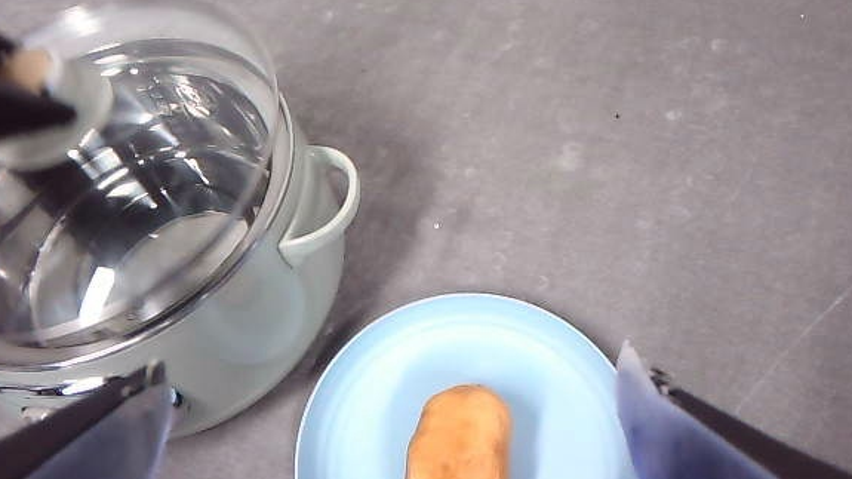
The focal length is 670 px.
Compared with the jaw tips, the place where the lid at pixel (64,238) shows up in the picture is higher.
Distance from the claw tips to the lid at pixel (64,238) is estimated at 40.8 cm.
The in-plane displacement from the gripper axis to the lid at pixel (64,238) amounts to 23.1 cm left and 8.9 cm down.
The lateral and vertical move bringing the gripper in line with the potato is 3.1 cm right and 15.8 cm down.
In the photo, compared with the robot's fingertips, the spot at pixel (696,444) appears lower.
